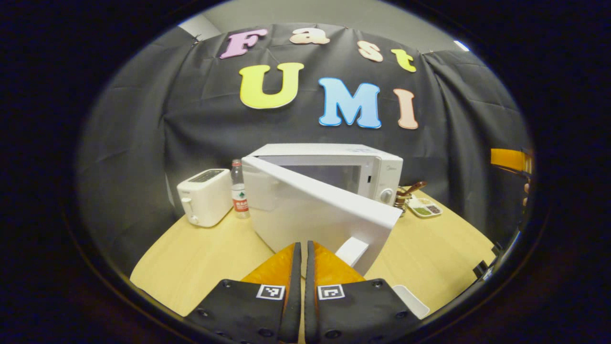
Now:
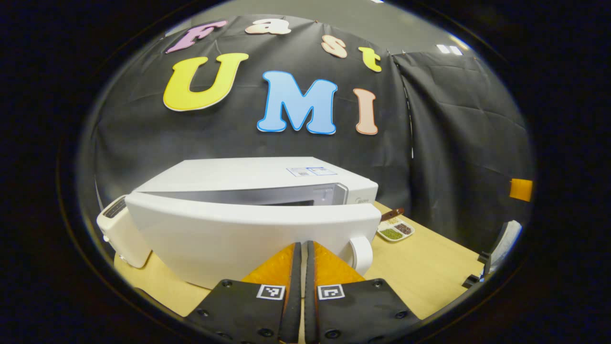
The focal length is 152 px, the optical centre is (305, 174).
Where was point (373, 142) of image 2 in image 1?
[414, 135]
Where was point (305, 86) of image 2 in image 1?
[353, 89]
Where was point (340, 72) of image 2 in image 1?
[380, 75]
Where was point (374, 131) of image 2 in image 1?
[414, 125]
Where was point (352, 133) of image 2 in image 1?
[396, 127]
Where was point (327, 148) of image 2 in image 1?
[374, 140]
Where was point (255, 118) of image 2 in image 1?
[317, 115]
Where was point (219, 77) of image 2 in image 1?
[285, 83]
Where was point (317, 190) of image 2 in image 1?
[362, 159]
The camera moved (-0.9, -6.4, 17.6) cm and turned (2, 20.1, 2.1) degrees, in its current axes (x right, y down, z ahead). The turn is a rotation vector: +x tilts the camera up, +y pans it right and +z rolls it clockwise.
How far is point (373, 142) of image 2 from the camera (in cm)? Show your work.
Match in image 1: (414, 135)
Lens distortion: too large to triangulate
Estimated depth ≈ 78.6 cm
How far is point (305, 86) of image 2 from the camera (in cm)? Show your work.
Match in image 1: (353, 89)
Lens distortion: too large to triangulate
Estimated depth ≈ 58.0 cm
